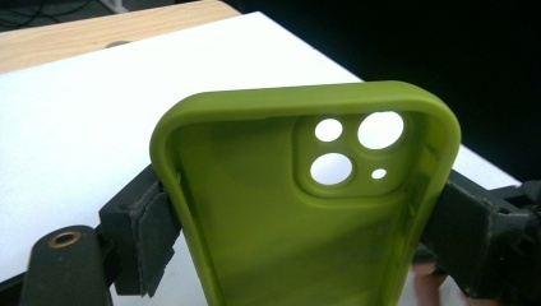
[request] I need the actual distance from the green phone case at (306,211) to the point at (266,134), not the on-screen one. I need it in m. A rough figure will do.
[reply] 0.03 m
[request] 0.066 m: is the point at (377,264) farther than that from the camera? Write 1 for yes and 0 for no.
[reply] 1
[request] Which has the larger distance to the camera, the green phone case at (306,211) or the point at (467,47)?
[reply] the point at (467,47)
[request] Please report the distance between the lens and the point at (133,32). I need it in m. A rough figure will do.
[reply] 0.39 m
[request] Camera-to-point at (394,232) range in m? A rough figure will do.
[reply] 0.09 m
